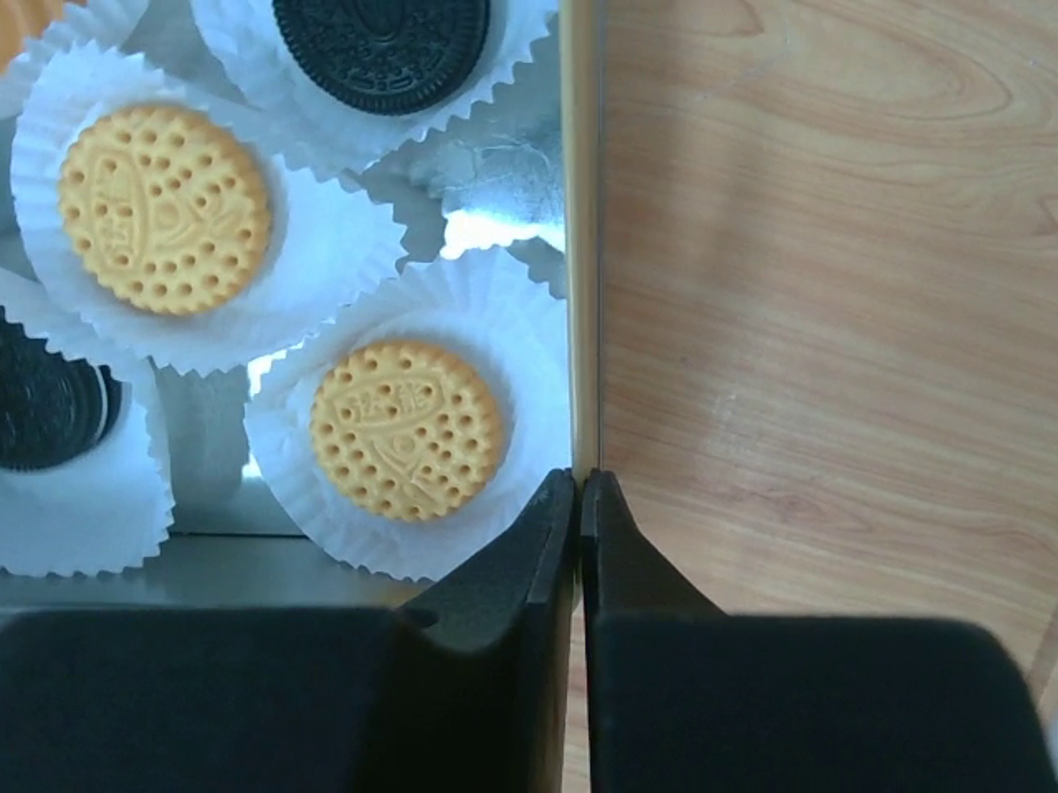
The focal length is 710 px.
How far into the scene is the biscuit located at 162,194, counting from the camera?
A) 35.0 cm B) 3.3 cm C) 7.3 cm D) 16.0 cm
D)

I need the width of the biscuit located at 162,194.
A) 14.4 cm B) 4.7 cm C) 2.7 cm D) 8.2 cm
B)

